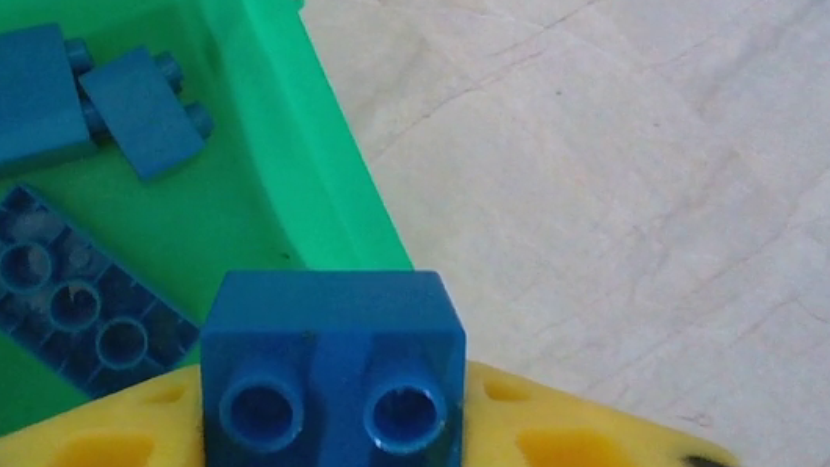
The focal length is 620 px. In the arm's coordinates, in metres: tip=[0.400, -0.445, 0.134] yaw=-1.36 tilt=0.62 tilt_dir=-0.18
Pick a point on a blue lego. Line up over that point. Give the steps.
Blue lego: at (334, 351)
Where the gripper would land: (332, 396)
Offset right in the picture ≈ -0.006 m
Offset up in the picture ≈ 0.010 m
Picture right, in the arm's axes = (cos(yaw), sin(yaw)) = (cos(-1.36), sin(-1.36)) = (0.209, -0.978)
Picture up, in the arm's axes = (-sin(yaw), cos(yaw)) = (0.978, 0.209)
Move = offset right × picture right + offset up × picture up = -0.006 × (0.209, -0.978) + 0.010 × (0.978, 0.209) = (0.009, 0.008) m
New position = tip + move = (0.400, -0.445) + (0.009, 0.008) = (0.409, -0.437) m
Distance to move = √(0.009² + 0.008²) = 0.012 m
Lined up to begin with (within 0.02 m)? 0.012 < 0.02, so yes
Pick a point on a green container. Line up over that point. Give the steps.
Green container: at (306, 148)
Where the gripper would land: (332, 396)
Offset right in the picture ≈ 0.003 m
Offset up in the picture ≈ 0.042 m
Picture right, in the arm's axes = (cos(yaw), sin(yaw)) = (cos(-1.36), sin(-1.36)) = (0.209, -0.978)
Picture up, in the arm's axes = (-sin(yaw), cos(yaw)) = (0.978, 0.209)
Move = offset right × picture right + offset up × picture up = 0.003 × (0.209, -0.978) + 0.042 × (0.978, 0.209) = (0.042, 0.006) m
New position = tip + move = (0.400, -0.445) + (0.042, 0.006) = (0.442, -0.439) m
Distance to move = √(0.042² + 0.006²) = 0.042 m
Lined up to begin with (within 0.02 m)? 0.042 ≥ 0.02, so no
